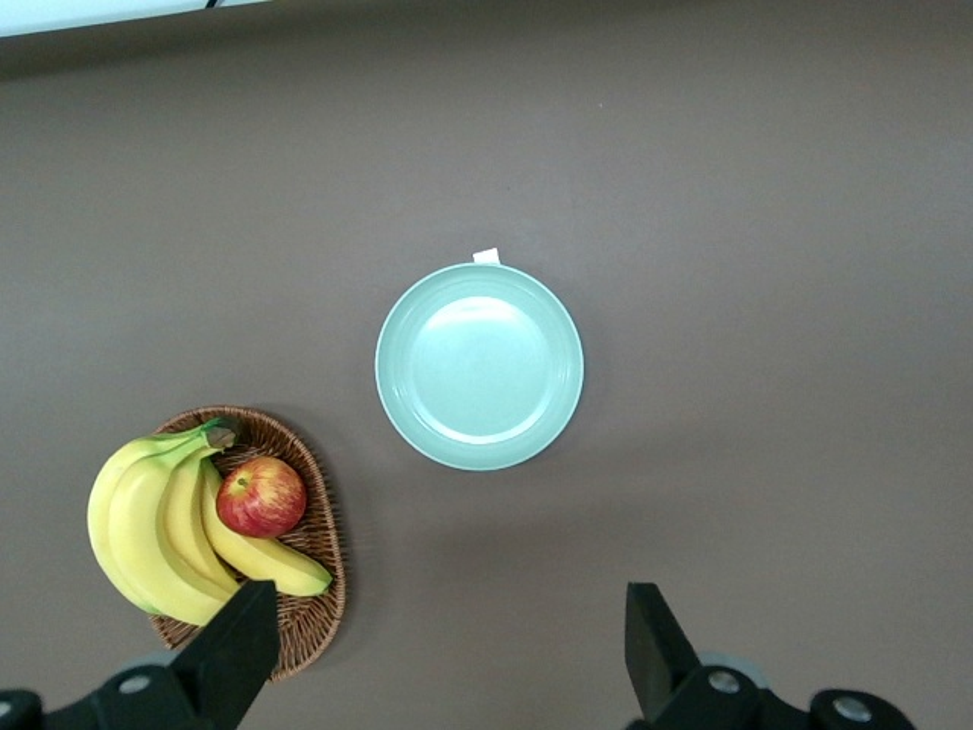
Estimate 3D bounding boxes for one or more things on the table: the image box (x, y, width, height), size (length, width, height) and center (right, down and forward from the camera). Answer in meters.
- turquoise plate: [376, 263, 208, 207]; [0.193, 0.192, 0.021]; [-0.007, 0.001, 0.574] m

